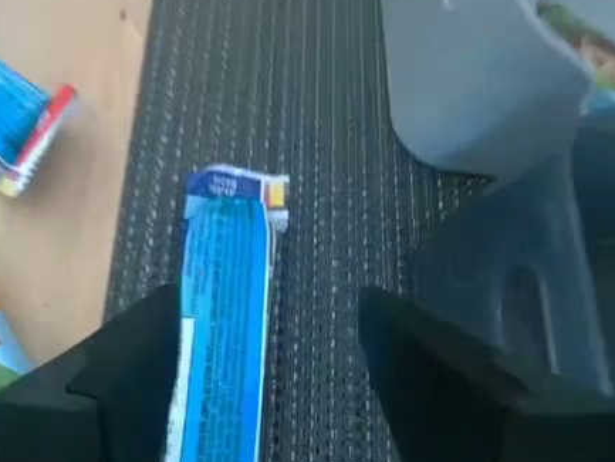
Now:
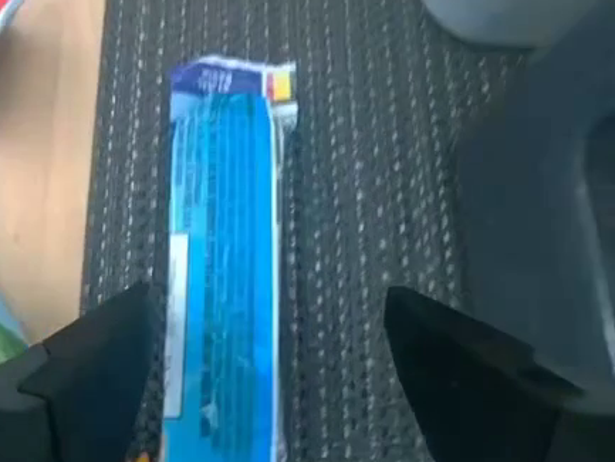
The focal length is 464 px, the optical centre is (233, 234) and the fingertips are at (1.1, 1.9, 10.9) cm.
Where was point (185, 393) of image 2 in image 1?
[184, 453]
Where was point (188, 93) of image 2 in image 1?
[201, 196]
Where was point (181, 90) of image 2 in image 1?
[195, 193]
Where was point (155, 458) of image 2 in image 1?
out of view
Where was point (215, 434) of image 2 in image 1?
out of view
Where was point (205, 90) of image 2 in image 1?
[214, 194]
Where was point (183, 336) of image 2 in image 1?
[185, 405]
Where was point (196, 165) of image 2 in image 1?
[204, 259]
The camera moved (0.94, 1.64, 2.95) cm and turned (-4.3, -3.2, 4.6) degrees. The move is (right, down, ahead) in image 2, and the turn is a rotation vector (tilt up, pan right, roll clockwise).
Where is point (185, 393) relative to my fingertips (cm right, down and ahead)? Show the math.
In image 1: (184, 453)
Lens distortion: small
With the camera's turn undone = (184, 453) rotated by (4.3, 3.2, -4.6) degrees = (227, 413)
Shift in x = 227 - 185 = 42 px
Pixels from centre = 227 - 233 = -6 px
Depth = (focal length * move right - pixels from centre * move ahead) / shift = (464 * 0.94 - (-6) * 2.95) / 42 = (436.16 - (-17.7)) / 42 = 453.86 / 42 = 10.8 cm
Right of the camera = (x - centre x) * depth / focal length = (185 - 233) * 10.8 / 464 = -1.1 cm
Down from the camera = (y - centre y) * depth / focal length = (393 - 234) * 10.8 / 464 = 3.7 cm
Offset = (right, down, depth) - fingertips = (-1.1, 3.7, 10.8) - (1.1, 1.9, 10.9) = (-2.2, 1.8, -0.1) cm
Would closing now pinch that exact spot? maybe
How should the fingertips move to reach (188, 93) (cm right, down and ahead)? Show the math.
In image 1: (201, 196)
Lens distortion: small
With the camera's turn undone = (201, 196) rotated by (4.3, 3.2, -4.6) degrees = (222, 163)
Shift in y = 163 - 93 = 70 px
Pixels from centre = 163 - 234 = -71 px
Depth = (focal length * move down - pixels from centre * move ahead) / shift = (464 * 1.64 - (-71) * 2.95) / 70 = (760.96 - (-209.45)) / 70 = 970.41 / 70 = 13.9 cm
Right of the camera = (x - centre x) * depth / focal length = (188 - 233) * 13.9 / 464 = -1.3 cm
Down from the camera = (y - centre y) * depth / focal length = (93 - 234) * 13.9 / 464 = -4.2 cm
Offset = (right, down, depth) - fingertips = (-1.3, -4.2, 13.9) - (1.1, 1.9, 10.9) = (-2.4, -6.1, 3.0) cm
Would closing now pinch that exact spot? no
